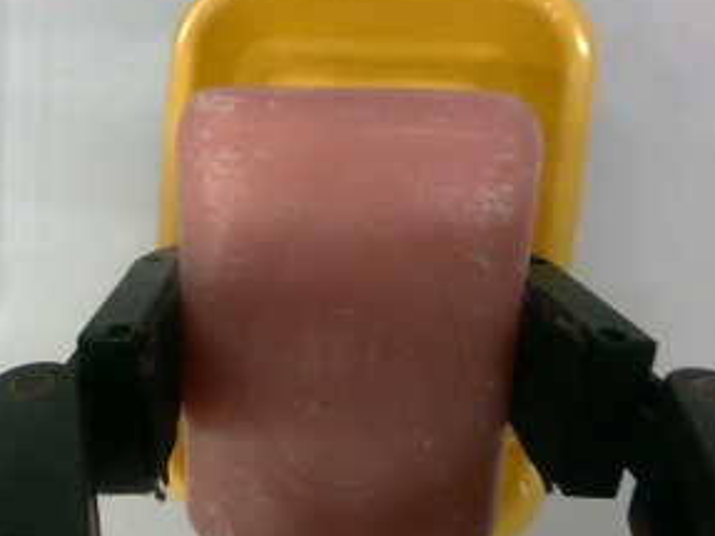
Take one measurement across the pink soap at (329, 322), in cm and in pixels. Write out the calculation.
Real size ~ 5.1 cm
Edges: (183, 321), (516, 325)
Apparent size = sqrt((516 - 183)**2 + (325 - 321)**2) = 333 px
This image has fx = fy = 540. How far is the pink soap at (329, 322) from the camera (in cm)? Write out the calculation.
Distance from the camera = focal length * real size / apparent size = 540 * 5.1 / 333 = 8.3 cm
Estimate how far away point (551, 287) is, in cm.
8.4
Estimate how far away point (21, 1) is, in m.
0.17
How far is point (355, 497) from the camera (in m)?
0.09
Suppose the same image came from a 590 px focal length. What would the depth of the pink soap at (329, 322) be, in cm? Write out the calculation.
Distance from the camera = focal length * real size / apparent size = 590 * 5.1 / 333 = 9.0 cm
